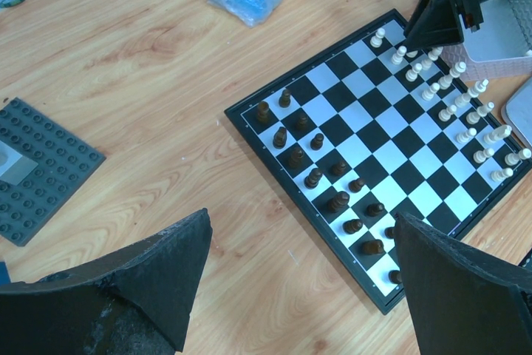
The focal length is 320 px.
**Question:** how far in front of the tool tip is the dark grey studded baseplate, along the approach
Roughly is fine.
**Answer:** 12 cm

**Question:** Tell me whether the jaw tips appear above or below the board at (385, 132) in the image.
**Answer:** below

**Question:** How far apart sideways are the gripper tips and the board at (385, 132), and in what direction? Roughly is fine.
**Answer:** 11 cm right

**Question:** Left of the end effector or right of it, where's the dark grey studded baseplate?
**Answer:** left

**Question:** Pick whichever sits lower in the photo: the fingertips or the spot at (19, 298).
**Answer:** the spot at (19, 298)

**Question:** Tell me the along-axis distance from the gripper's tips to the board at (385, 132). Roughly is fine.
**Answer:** 24 cm

